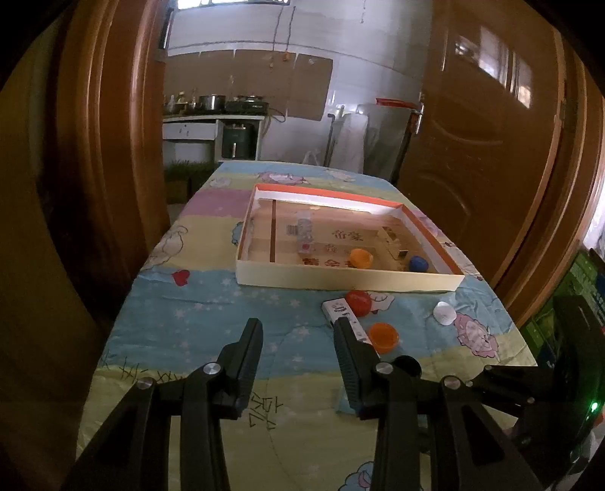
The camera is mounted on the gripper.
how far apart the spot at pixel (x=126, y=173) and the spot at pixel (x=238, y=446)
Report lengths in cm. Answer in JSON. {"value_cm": 27.5}
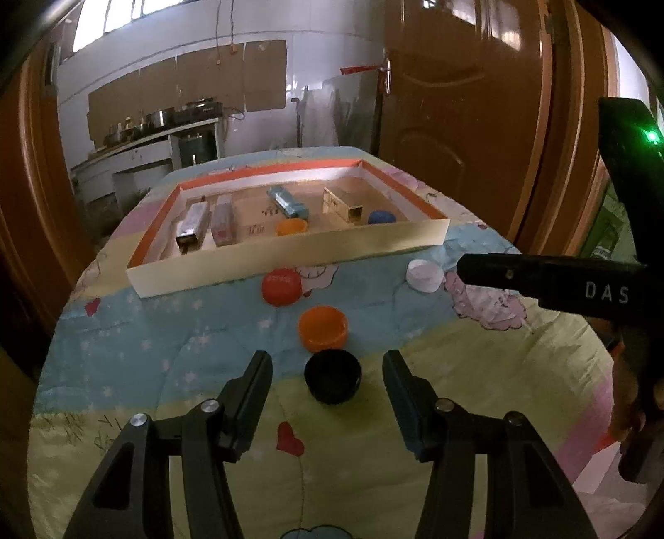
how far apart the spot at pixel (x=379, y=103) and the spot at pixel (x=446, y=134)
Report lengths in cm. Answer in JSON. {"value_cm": 58.6}
